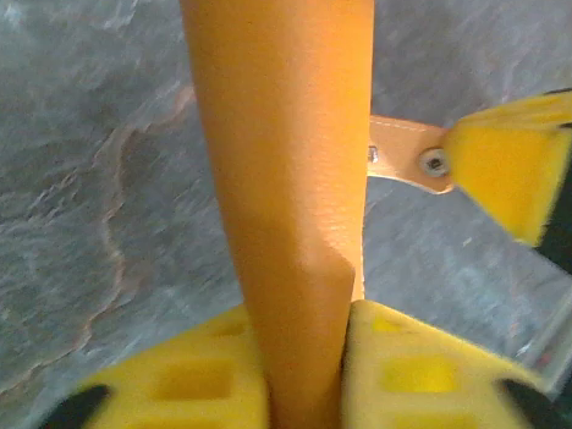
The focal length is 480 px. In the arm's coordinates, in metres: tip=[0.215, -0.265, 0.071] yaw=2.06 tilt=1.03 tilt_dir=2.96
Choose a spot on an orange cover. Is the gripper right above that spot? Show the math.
Orange cover: at (281, 99)
Where the gripper would land: (162, 316)
Offset right in the image ≈ -0.035 m (measured in the arm's xy plane; from this camera angle, the point appears right of the landing spot)
Offset up in the image ≈ 0.030 m
Image right, in the arm's axes = (cos(yaw), sin(yaw)) = (cos(2.06), sin(2.06)) = (-0.470, 0.883)
Image up, in the arm's axes = (-sin(yaw), cos(yaw)) = (-0.883, -0.470)
Move = offset right * image right + offset up * image up = -0.035 * (-0.470, 0.883) + 0.030 * (-0.883, -0.470) = (-0.010, -0.045) m
Goal = tip + move = (0.215, -0.265) + (-0.010, -0.045) = (0.205, -0.310) m
Length of the move = sqrt((-0.010)^2 + (-0.045)^2) = 0.046 m
Lined up (within 0.02 m)? 0.046 >= 0.02, so no
